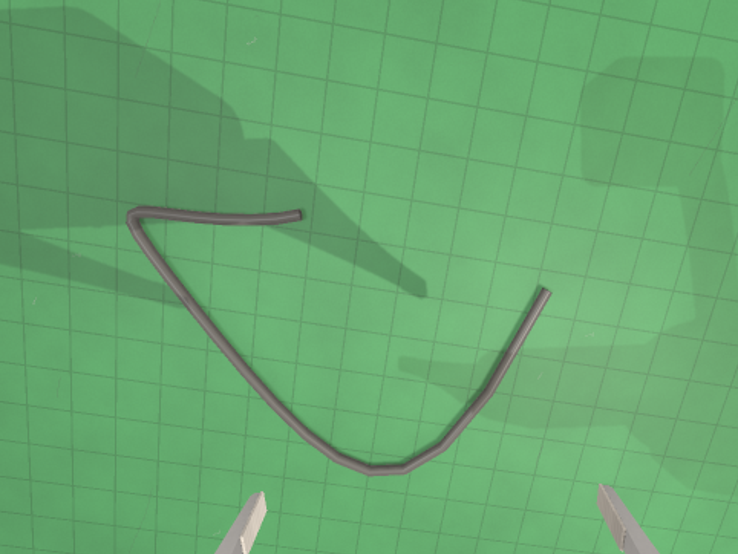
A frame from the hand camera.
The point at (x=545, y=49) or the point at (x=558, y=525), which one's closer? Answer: the point at (x=545, y=49)
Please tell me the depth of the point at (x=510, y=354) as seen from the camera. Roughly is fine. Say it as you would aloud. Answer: one hundred eighty-eight millimetres
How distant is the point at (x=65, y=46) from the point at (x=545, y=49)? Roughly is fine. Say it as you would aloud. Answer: one hundred eighty-six millimetres
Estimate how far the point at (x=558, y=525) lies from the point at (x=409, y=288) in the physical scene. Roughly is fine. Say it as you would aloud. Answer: one hundred forty-five millimetres
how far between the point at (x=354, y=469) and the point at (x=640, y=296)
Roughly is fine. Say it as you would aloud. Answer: one hundred fifty-four millimetres
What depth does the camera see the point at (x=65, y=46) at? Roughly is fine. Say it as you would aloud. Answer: one hundred eighty-seven millimetres
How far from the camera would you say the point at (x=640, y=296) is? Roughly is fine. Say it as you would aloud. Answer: one hundred eighty-two millimetres
